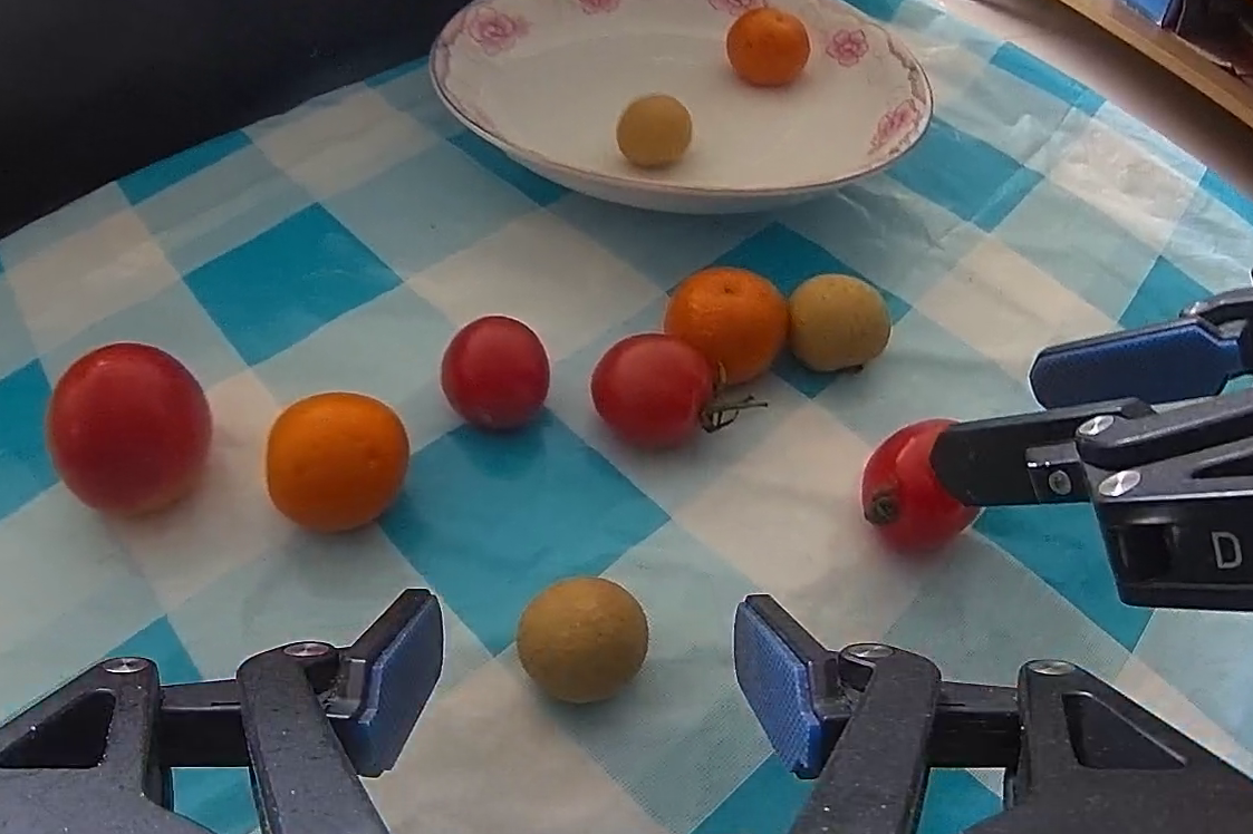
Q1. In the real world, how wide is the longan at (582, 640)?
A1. 27 mm

